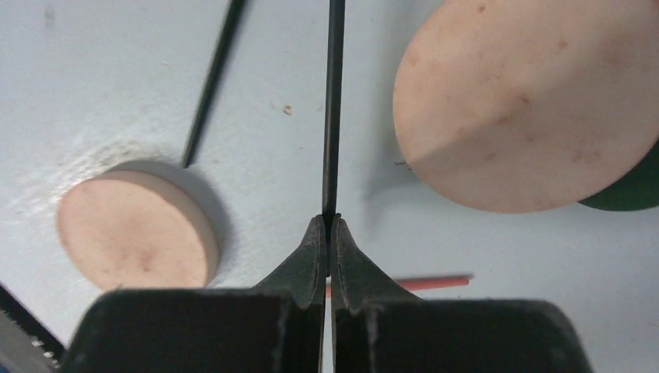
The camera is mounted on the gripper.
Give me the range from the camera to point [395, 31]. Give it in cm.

About 13.2 cm

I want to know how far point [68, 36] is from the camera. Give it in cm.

About 15.2 cm

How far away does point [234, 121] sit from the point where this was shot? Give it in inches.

About 6.2 in

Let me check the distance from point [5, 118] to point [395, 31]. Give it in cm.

About 20.4 cm

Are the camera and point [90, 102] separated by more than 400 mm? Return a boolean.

False

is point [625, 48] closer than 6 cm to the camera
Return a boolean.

False

